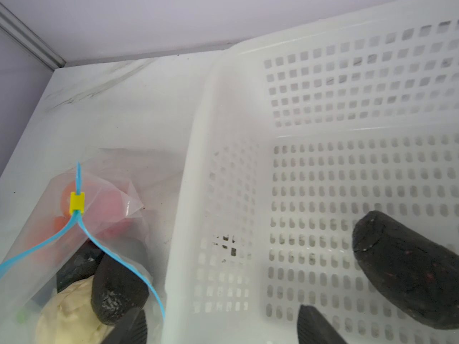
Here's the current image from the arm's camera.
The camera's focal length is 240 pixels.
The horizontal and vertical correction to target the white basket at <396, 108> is 172 mm right and 42 mm up.
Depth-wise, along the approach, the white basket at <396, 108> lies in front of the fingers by 172 mm.
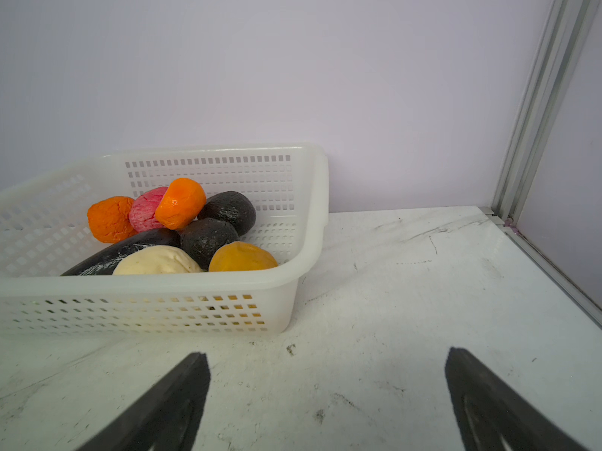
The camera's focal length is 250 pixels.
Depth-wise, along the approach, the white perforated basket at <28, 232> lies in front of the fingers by 183 mm.
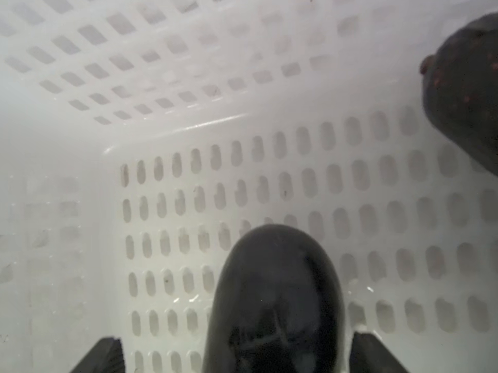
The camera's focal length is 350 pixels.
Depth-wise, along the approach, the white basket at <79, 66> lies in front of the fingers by 61 mm.
